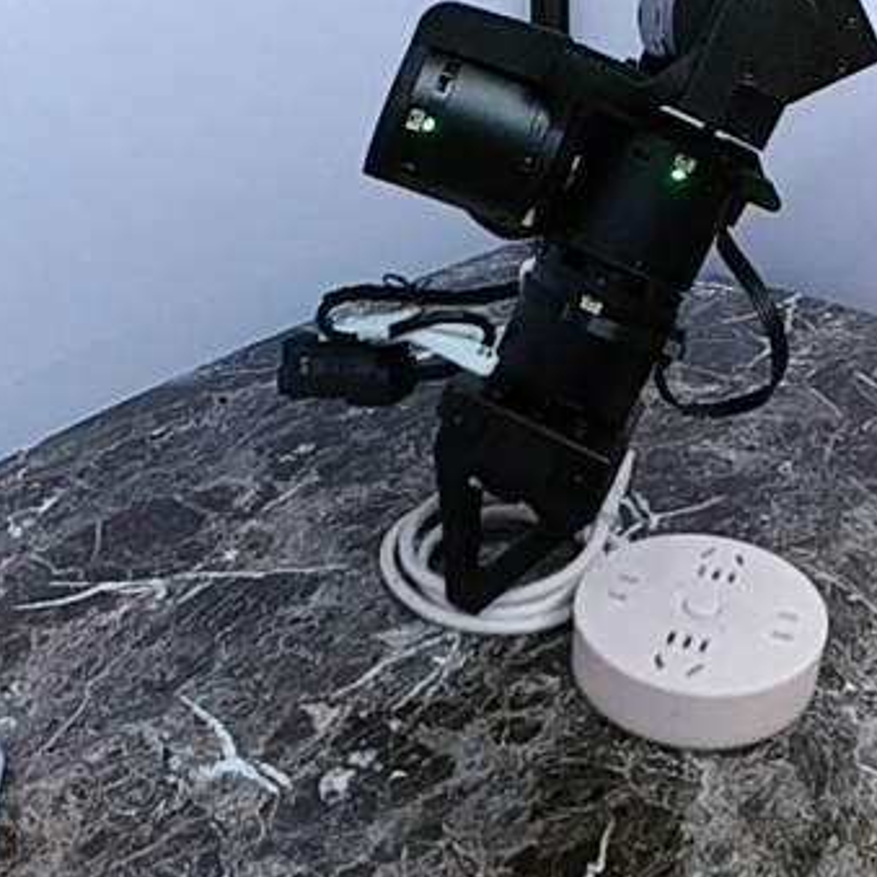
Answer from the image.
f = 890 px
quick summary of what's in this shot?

A black robot arm with its gripper pointing down at a coiled pale cable beside a round pale pink power strip on a dark marbled table.

Find the depth of the round pale pink socket at pixel (699, 640). Measure in centimetres.

Close to 31.4cm.

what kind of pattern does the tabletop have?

It has a dark marble look with white veins.

Does a 4cm opening suffice to grasp the round pale pink socket at pixel (699, 640) across its width?

Nope.

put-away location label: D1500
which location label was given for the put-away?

D1500

